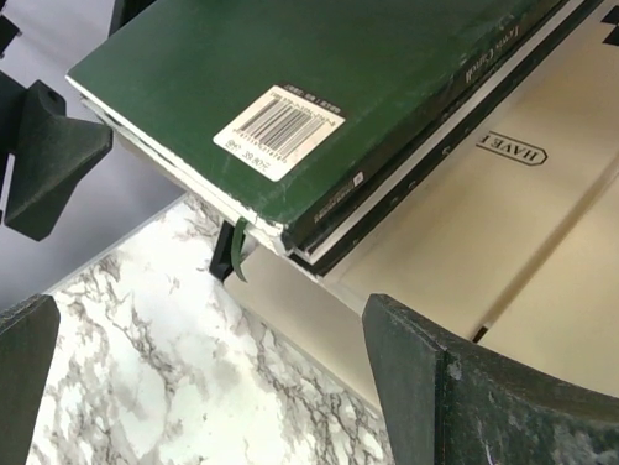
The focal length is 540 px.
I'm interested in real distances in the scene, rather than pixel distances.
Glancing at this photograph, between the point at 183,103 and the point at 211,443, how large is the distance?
1.022 ft

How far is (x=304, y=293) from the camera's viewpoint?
447mm

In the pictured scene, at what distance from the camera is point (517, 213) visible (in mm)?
215

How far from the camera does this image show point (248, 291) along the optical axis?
1.514 ft

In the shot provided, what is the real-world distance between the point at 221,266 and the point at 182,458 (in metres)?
0.165

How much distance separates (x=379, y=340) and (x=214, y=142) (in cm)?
9.0

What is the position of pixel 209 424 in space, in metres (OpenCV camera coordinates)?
(-0.082, 0.157, 0.429)

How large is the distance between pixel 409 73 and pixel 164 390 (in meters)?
0.367

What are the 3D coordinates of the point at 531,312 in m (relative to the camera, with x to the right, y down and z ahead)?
(0.074, 0.027, 0.193)

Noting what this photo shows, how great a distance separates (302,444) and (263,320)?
3.97 inches

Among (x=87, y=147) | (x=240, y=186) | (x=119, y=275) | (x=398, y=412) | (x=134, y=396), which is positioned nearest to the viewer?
(x=398, y=412)

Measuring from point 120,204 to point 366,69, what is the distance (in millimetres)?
454

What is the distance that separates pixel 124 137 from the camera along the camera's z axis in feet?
0.707

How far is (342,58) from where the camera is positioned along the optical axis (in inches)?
7.64

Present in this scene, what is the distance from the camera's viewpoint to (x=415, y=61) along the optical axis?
18.5 centimetres

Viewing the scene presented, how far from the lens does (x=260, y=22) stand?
0.219 meters

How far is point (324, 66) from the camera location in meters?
0.194

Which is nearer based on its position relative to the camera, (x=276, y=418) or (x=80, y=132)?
(x=80, y=132)

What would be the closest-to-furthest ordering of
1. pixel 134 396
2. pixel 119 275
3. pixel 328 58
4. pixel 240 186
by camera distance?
1. pixel 240 186
2. pixel 328 58
3. pixel 134 396
4. pixel 119 275

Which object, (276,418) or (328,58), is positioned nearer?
(328,58)

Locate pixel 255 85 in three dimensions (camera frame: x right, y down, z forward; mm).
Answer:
(-20, -54, 197)

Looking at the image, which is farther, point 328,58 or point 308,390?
point 308,390

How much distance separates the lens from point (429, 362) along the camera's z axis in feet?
0.346
